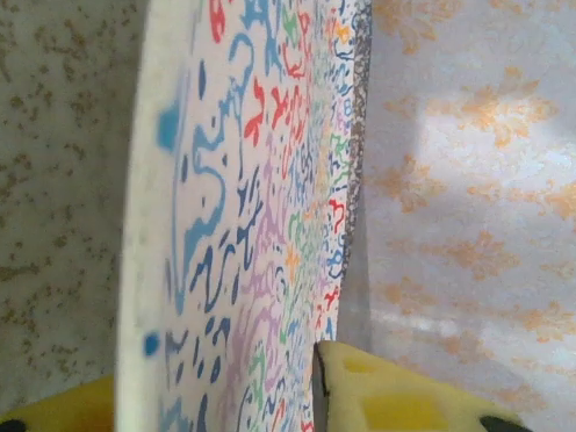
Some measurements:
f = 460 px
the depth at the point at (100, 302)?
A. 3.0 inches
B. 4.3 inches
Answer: B.
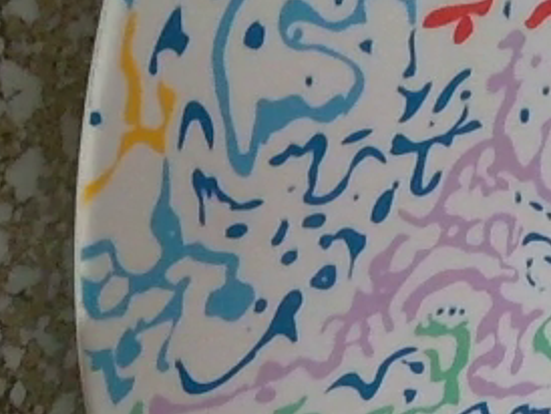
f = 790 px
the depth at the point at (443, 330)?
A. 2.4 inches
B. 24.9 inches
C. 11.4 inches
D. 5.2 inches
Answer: D.
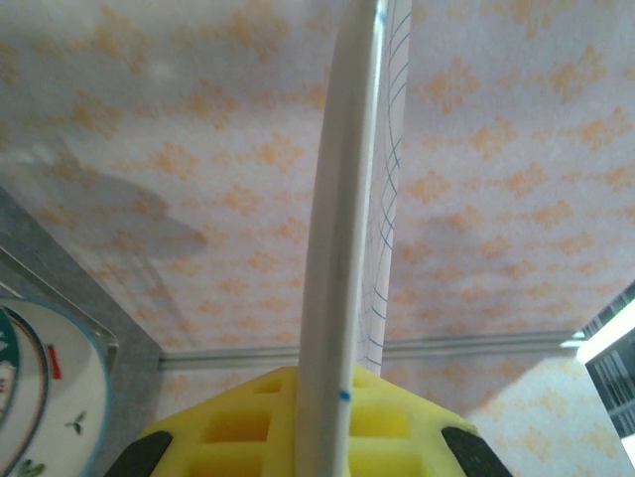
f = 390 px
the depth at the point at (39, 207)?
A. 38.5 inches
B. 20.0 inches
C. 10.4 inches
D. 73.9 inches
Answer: B.
